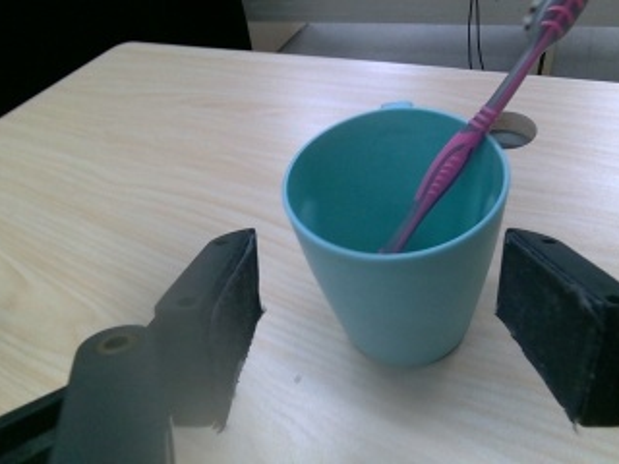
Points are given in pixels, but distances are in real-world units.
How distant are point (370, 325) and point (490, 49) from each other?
1604mm

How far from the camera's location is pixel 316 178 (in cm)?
19.2

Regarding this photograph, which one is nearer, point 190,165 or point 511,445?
point 511,445

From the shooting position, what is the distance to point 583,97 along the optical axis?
32.0cm

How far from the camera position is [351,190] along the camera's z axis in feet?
0.689

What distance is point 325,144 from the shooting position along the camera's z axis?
190 mm

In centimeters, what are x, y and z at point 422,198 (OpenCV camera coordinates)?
(4.7, -1.4, 17.0)

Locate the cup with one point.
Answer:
(401, 302)

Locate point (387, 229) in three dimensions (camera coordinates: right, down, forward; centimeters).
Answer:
(4.4, -0.2, 23.0)

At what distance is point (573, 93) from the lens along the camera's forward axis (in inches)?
12.84

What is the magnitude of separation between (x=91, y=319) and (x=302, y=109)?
247mm

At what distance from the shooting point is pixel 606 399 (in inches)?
2.73

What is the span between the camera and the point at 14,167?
44.4 cm

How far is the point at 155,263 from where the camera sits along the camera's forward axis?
0.301m

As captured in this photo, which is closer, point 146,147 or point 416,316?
point 416,316

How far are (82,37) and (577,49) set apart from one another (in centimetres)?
161.2

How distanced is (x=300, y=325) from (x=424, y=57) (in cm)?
162.5

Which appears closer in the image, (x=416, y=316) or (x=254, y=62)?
(x=416, y=316)
